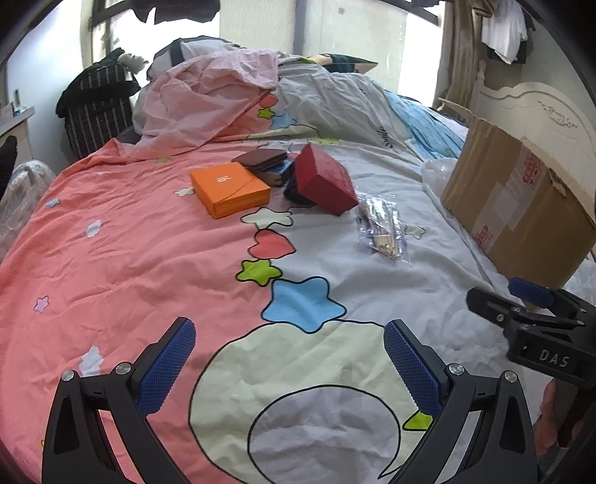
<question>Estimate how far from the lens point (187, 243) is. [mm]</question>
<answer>About 219 mm</answer>
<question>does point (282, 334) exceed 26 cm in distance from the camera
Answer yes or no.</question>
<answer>No</answer>
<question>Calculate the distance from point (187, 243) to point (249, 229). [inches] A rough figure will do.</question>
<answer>About 3 in</answer>
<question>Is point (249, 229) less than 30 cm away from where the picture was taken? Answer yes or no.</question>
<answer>Yes</answer>
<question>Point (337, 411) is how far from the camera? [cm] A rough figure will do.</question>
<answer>About 13 cm</answer>
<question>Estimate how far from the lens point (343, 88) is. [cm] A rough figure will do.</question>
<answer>About 45 cm</answer>
